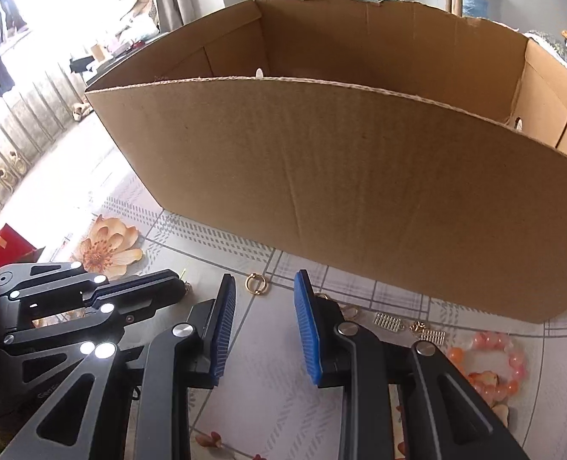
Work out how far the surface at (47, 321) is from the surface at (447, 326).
Close to 29.1 centimeters.

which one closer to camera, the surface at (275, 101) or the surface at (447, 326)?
That would be the surface at (275, 101).

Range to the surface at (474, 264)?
8.7 centimeters from the camera.

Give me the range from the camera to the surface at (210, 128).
About 8.7 centimeters from the camera.

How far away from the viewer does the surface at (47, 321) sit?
The depth is 14.2 centimeters.

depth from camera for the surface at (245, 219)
14.5 centimeters, roughly.

